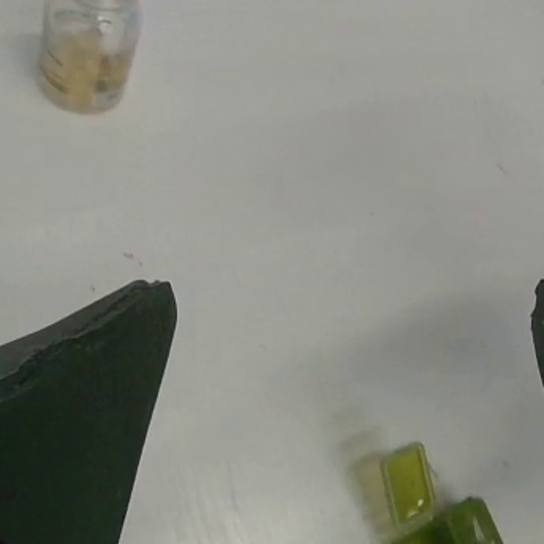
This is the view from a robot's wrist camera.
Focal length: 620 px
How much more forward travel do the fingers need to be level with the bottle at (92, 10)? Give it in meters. 0.20 meters
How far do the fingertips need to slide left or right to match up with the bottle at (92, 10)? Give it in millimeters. 136 millimeters left
